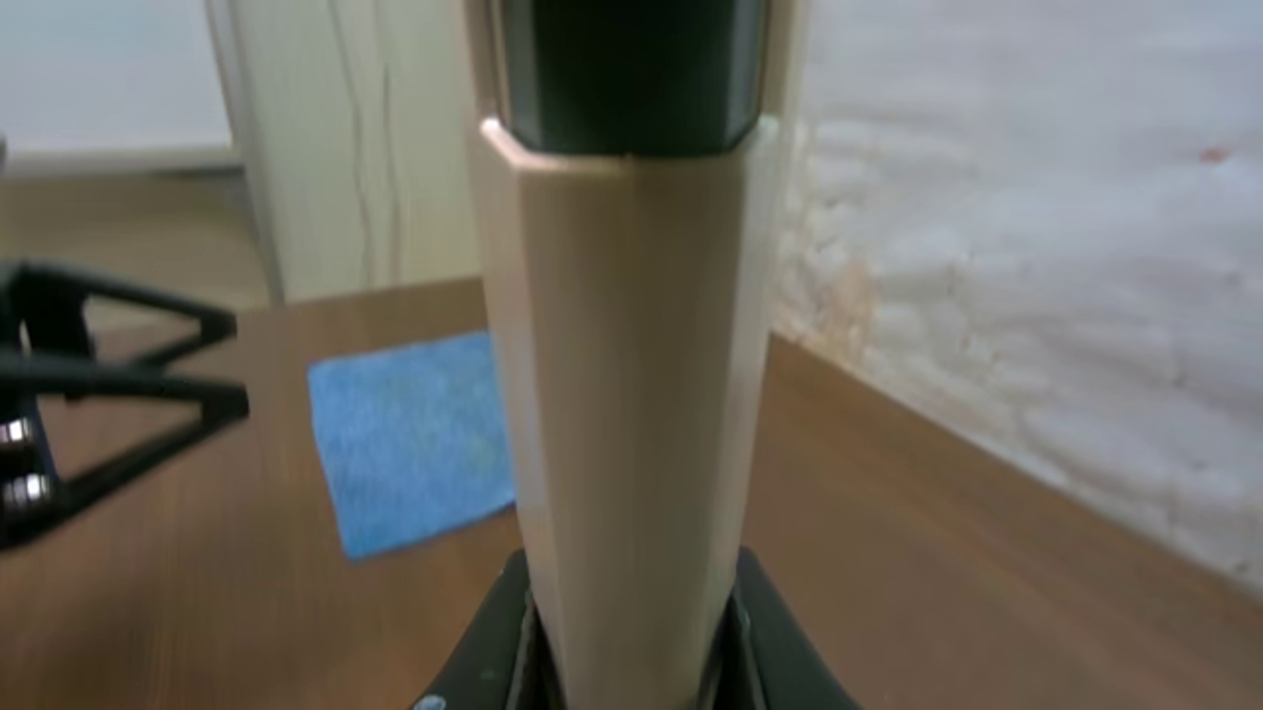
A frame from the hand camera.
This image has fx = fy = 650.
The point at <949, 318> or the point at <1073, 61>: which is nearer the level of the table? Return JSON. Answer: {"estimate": "point at <949, 318>"}
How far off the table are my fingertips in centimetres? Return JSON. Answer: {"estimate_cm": 23.1}
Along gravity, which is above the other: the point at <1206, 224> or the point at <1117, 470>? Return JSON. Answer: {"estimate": "point at <1206, 224>"}
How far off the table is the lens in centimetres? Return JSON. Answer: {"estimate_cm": 30.2}
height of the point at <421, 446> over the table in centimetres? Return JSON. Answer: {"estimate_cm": 0.0}
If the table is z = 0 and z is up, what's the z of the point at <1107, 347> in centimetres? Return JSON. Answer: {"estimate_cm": 11.5}
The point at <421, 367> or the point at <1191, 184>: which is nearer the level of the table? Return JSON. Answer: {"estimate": "point at <421, 367>"}
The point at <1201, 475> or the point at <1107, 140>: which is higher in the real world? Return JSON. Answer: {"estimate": "point at <1107, 140>"}
